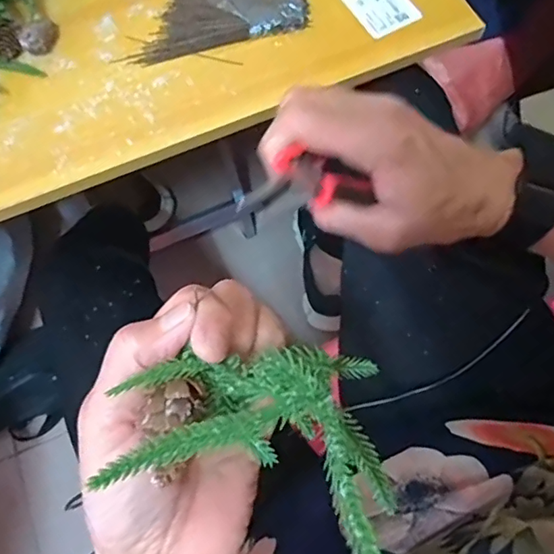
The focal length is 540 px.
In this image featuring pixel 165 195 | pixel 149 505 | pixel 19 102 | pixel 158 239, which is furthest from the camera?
pixel 165 195

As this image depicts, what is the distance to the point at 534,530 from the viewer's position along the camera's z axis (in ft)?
0.853

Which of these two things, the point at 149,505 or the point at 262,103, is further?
the point at 262,103

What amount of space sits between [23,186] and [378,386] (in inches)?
12.90

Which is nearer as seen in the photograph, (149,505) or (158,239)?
(149,505)

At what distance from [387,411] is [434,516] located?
0.119 m

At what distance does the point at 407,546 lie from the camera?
292mm

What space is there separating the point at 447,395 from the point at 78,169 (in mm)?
330

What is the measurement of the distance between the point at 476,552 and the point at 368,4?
413mm

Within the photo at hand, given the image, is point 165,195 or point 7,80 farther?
point 165,195

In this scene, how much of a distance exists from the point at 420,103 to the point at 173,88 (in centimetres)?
21.3

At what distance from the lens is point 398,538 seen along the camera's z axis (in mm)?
294

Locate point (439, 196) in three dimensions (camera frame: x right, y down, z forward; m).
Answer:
(0.079, -0.040, 0.265)

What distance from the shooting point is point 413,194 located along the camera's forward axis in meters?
0.260

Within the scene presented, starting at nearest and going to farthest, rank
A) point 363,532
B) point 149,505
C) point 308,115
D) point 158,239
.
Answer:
point 363,532
point 149,505
point 308,115
point 158,239

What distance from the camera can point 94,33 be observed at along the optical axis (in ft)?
1.461

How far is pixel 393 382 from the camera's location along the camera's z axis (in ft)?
1.480

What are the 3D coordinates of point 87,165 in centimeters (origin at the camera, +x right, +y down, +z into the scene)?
(-14.4, -8.5, 40.0)

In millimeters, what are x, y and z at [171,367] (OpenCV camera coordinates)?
(-36, 31, 185)

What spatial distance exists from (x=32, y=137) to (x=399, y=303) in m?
0.320

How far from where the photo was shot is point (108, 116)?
0.416 m

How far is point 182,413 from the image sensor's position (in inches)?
7.11

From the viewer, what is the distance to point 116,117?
0.416 meters
